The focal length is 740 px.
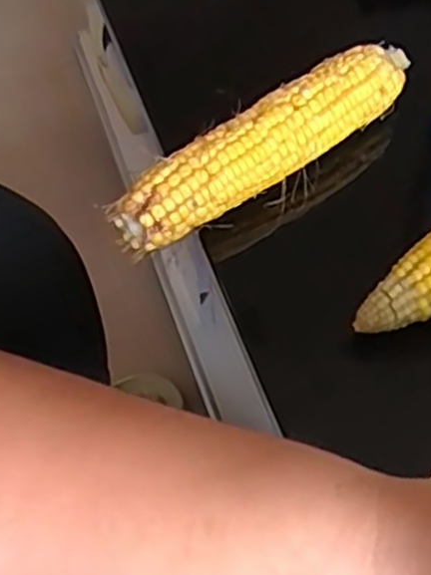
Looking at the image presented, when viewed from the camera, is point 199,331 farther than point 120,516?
Yes

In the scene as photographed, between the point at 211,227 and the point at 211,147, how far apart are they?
0.142 ft

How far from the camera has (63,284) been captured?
0.497 m

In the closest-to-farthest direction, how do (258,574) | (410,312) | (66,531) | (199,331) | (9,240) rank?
(258,574)
(66,531)
(410,312)
(9,240)
(199,331)

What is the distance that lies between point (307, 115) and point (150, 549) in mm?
261

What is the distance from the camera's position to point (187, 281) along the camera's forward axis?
0.744 metres

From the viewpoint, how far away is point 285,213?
435 mm

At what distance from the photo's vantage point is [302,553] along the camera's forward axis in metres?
0.195

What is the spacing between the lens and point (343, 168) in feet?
1.473

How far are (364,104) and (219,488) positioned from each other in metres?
0.275

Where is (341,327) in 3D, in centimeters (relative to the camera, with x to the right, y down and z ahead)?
(6.2, 2.0, 36.3)

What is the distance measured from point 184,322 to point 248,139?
1.366ft

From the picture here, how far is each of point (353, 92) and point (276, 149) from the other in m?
0.059

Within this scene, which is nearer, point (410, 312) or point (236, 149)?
point (410, 312)

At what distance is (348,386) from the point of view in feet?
1.204

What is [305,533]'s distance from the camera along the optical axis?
0.197 meters

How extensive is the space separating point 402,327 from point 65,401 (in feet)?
0.602

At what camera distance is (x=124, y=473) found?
0.726ft

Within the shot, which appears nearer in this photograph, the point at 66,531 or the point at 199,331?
the point at 66,531

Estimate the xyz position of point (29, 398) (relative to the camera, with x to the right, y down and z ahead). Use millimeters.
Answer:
(-61, 36, 247)

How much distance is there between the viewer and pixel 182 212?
15.04 inches

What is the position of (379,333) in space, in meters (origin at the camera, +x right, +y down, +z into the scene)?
(0.081, 0.023, 0.364)

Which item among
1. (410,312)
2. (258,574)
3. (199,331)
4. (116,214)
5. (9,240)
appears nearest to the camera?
(258,574)
